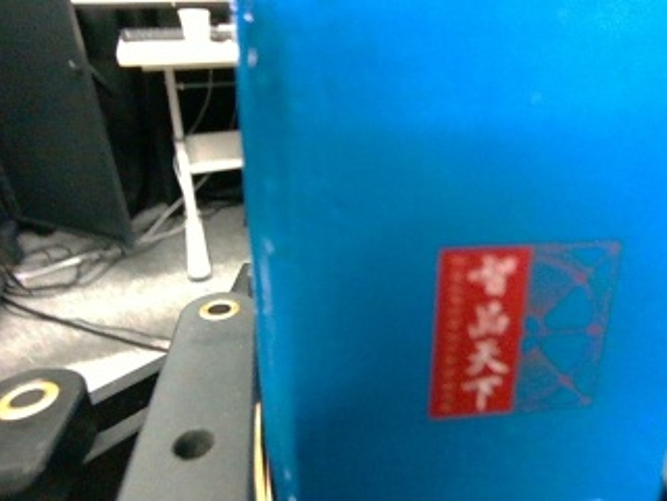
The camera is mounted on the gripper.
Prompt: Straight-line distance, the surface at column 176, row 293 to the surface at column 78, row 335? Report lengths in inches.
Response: 11.9 inches.

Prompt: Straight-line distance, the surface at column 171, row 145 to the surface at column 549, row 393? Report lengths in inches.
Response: 74.6 inches.

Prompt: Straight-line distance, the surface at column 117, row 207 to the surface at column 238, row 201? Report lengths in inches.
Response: 26.6 inches.

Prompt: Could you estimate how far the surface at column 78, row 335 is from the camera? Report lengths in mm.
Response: 1349 millimetres.

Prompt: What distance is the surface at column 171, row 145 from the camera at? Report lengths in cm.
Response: 178.1 centimetres.

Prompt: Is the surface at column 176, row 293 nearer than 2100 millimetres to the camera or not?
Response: Yes.

